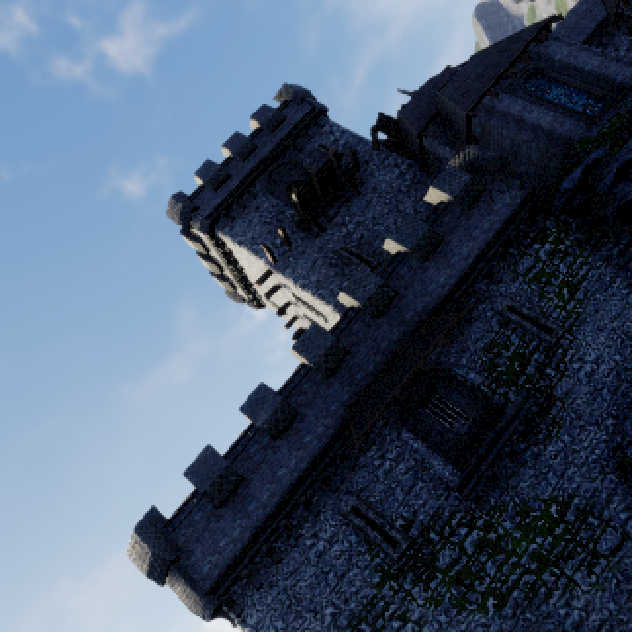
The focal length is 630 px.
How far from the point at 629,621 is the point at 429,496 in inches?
259

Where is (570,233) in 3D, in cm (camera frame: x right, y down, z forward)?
(1009, -331, 2452)

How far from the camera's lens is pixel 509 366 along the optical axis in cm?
2282

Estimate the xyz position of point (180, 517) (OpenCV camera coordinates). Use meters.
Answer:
(-4.74, 7.06, 22.74)

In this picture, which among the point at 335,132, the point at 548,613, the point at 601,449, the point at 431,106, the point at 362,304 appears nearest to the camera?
the point at 548,613

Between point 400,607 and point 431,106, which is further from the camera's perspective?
point 431,106

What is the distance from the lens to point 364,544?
2137 cm

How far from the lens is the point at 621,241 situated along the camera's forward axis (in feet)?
78.1

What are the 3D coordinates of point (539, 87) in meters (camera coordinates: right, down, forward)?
(10.39, -10.67, 28.33)

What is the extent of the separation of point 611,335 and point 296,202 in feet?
55.7

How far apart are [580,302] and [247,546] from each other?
14800 mm

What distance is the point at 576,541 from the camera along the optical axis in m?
20.0

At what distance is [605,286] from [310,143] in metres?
20.0

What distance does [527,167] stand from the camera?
28580 millimetres

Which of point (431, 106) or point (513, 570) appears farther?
point (431, 106)

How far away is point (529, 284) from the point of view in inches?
945

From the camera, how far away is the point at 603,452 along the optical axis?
2087 cm

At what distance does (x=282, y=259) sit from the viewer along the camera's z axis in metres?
33.9

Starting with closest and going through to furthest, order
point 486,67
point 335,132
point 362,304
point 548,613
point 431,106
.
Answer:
point 548,613, point 362,304, point 486,67, point 431,106, point 335,132

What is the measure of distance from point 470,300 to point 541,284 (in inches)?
106

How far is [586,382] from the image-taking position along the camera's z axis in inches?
865

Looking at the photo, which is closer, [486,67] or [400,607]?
[400,607]

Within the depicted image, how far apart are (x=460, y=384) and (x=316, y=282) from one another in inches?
458
